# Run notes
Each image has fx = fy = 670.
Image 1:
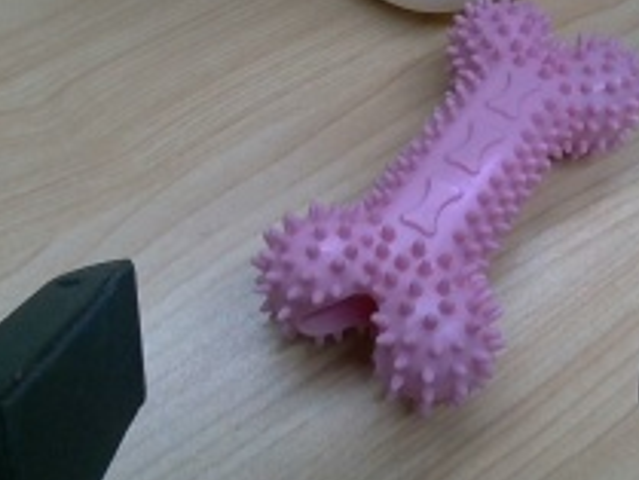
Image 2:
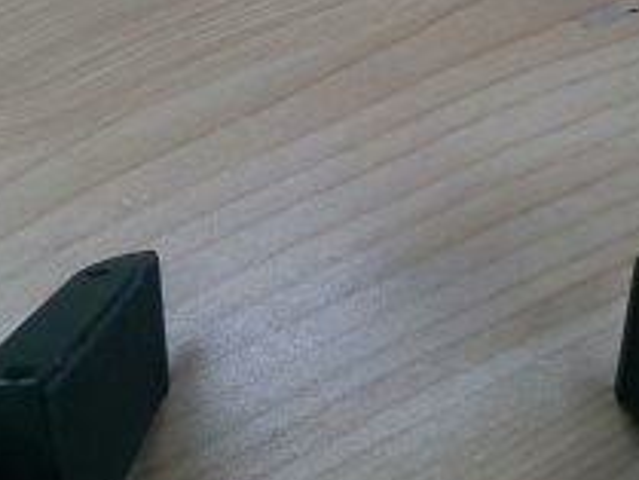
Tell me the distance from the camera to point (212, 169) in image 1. ~19.0 cm.
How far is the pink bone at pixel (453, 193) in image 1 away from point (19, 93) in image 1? ~13.7 cm.
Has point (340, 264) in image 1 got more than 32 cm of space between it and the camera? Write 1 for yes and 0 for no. 0
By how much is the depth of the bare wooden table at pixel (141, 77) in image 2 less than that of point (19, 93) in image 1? 6.7 cm.
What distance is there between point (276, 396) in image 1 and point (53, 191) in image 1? ~8.7 cm.
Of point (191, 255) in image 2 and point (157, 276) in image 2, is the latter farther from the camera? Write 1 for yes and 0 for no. 0
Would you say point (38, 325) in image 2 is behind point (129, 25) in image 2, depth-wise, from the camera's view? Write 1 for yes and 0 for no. 0
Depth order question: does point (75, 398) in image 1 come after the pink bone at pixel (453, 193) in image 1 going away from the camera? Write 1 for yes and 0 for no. 0
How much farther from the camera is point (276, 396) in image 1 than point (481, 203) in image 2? 3.6 cm.
